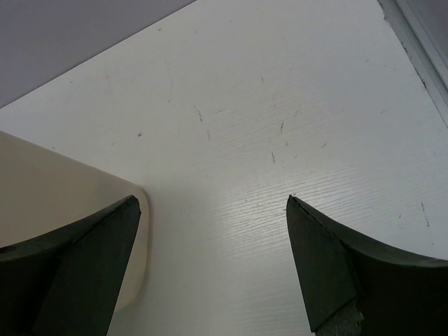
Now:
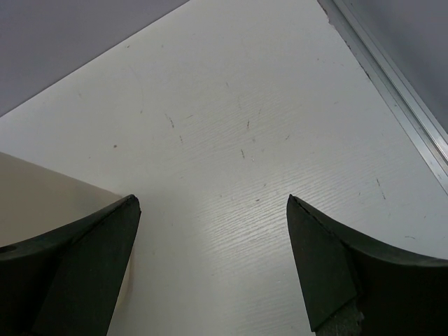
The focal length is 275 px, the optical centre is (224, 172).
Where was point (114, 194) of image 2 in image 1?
[135, 186]
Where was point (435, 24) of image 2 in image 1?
out of view
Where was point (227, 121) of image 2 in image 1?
[260, 120]
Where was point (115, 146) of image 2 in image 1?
[139, 135]
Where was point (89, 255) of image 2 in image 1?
on the gripper
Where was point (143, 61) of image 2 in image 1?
[175, 47]
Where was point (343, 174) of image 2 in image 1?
[383, 193]
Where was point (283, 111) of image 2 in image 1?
[322, 116]
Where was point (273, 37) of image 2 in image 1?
[318, 31]
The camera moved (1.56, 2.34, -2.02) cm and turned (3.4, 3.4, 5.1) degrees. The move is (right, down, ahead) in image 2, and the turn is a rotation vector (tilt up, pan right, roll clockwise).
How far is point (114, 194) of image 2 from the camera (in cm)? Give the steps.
Match in image 1: (135, 186)
Lens distortion: small
Corrected for the turn = (135, 186) rotated by (-3.4, -3.4, -5.1) degrees = (118, 212)
Parallax in y = 212 − 194 = 18 px
Pixels from centre = 212 − 172 = 40 px
Depth = (focal length × move down − pixels from centre × move ahead) / parallax = (275 × 2.34 − 40 × (-2.02)) / 18 = (643.5 − (-80.8)) / 18 = 724.3 / 18 = 40.2 cm
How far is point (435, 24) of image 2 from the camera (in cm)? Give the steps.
Match in image 1: out of view, so can't triangulate
Depth by eye ≈ 27.9 cm
